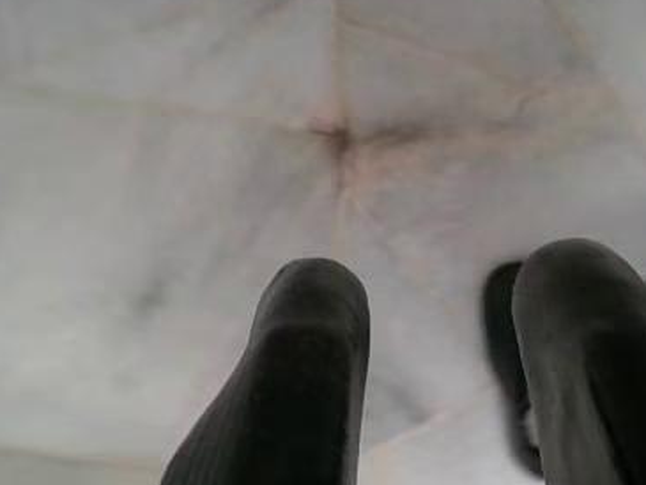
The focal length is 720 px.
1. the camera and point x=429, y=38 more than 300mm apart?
yep
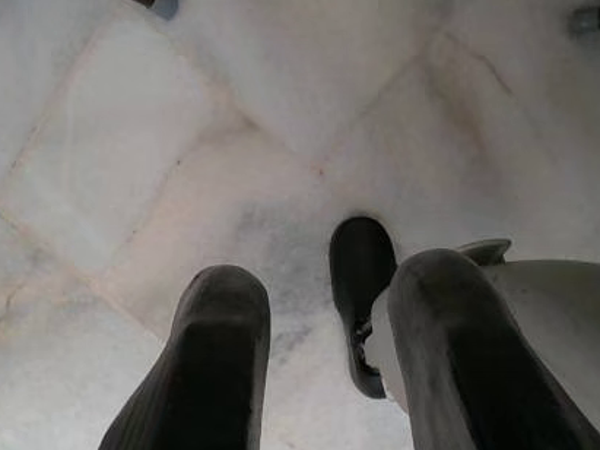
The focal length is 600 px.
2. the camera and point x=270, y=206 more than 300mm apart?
yep
